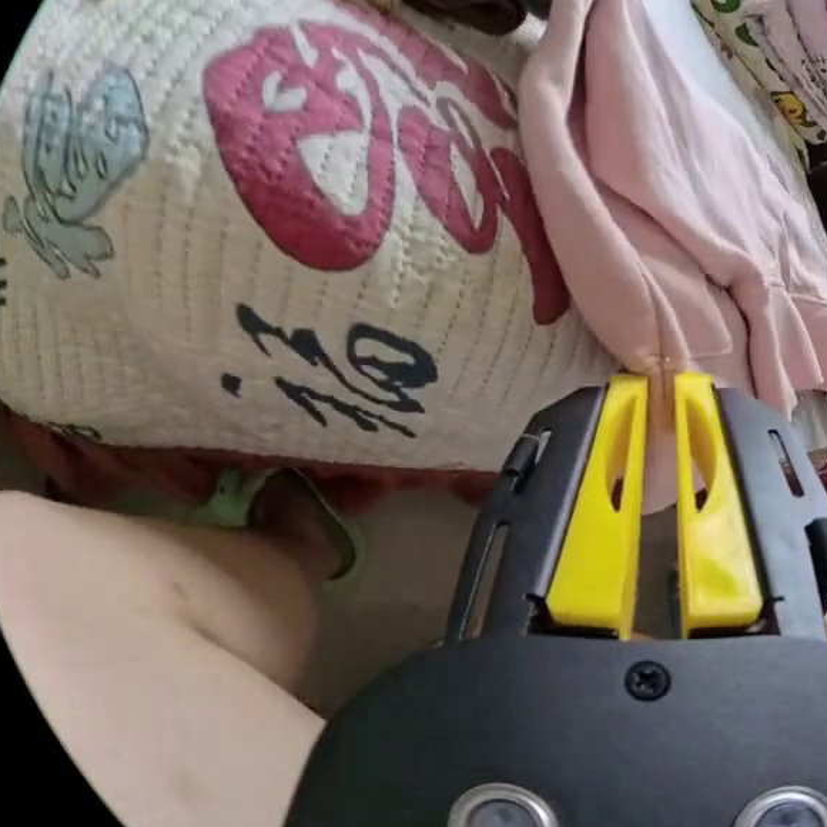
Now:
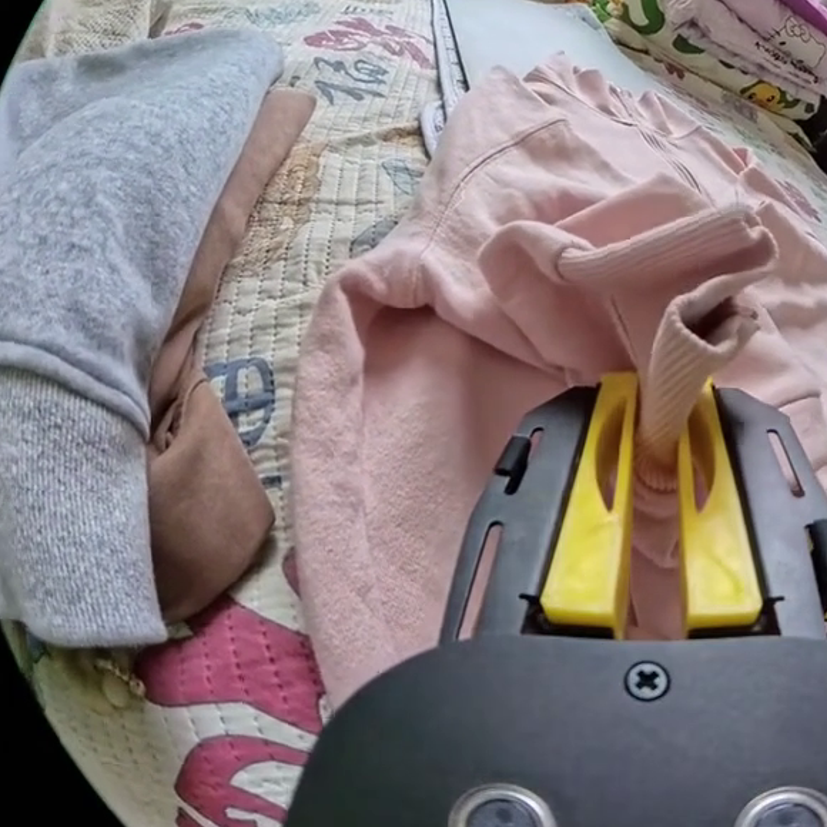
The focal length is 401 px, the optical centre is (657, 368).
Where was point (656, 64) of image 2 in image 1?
[715, 38]
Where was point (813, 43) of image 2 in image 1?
out of view
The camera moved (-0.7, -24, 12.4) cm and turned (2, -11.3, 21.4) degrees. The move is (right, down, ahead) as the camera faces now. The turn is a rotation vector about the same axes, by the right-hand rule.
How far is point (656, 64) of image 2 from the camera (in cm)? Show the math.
Same point in image 1: (715, 38)
Lens distortion: too large to triangulate
Estimated depth ≈ 110.4 cm
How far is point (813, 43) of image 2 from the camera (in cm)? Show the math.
Same point in image 1: out of view, so can't triangulate
Estimated depth ≈ 116.3 cm
